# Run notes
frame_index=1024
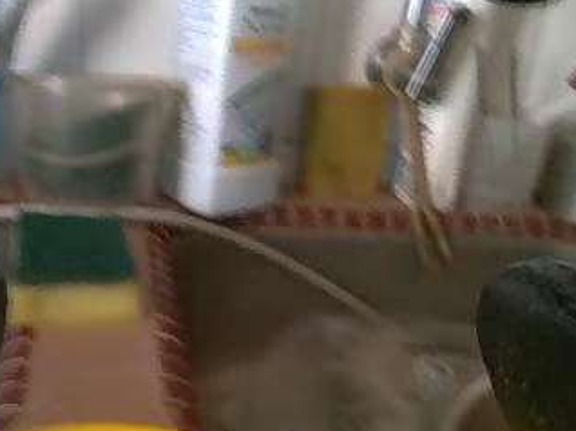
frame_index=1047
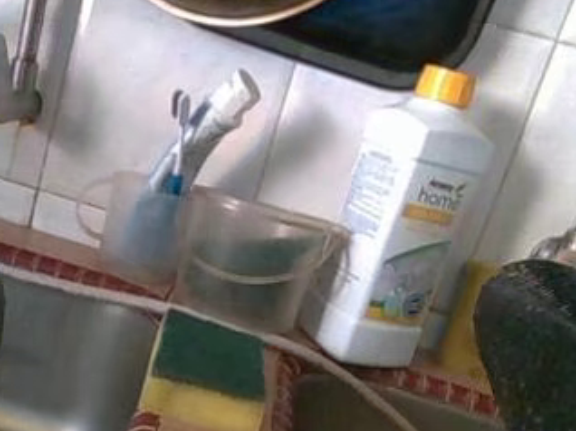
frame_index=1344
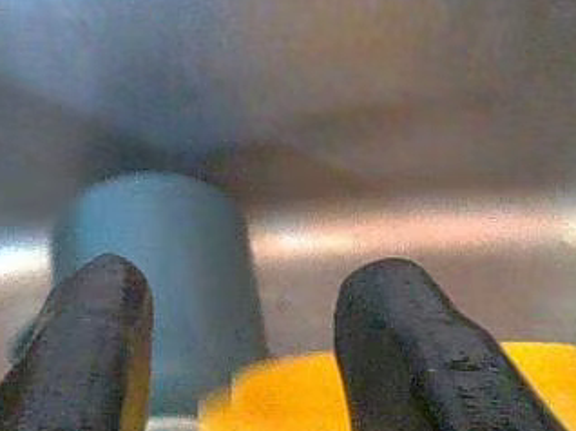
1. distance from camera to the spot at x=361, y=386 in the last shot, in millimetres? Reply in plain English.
Maybe 92 mm.
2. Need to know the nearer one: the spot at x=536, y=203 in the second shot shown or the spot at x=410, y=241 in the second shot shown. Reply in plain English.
I'd say the spot at x=410, y=241 in the second shot shown.
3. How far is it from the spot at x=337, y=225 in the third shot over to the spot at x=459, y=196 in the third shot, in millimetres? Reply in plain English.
Roughly 51 mm.
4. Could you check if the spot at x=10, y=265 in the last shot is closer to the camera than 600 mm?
Yes
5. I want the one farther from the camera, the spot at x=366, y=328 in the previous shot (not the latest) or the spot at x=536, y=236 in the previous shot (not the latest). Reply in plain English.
Probably the spot at x=536, y=236 in the previous shot (not the latest).
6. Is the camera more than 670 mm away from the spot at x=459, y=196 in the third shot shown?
No
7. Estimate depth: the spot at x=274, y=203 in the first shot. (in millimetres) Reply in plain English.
Depth: 575 mm.
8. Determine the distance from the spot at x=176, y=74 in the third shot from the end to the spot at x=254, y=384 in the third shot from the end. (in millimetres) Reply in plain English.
Close to 225 mm.
